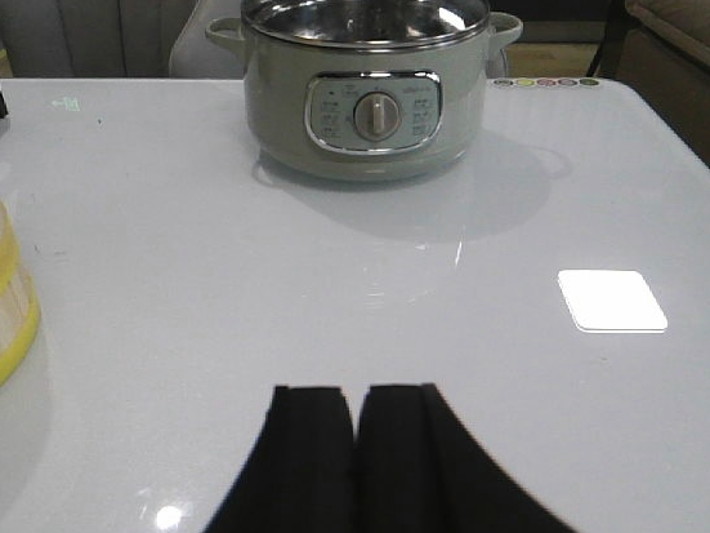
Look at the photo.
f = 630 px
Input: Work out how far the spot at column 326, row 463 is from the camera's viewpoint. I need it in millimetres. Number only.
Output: 96
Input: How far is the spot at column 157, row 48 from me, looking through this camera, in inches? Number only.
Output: 56.1
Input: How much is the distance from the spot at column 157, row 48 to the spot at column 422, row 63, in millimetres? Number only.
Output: 1064
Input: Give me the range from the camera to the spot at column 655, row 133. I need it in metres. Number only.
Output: 0.727
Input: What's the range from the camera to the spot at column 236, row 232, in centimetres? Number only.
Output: 55.6
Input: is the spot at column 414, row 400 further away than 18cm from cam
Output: no
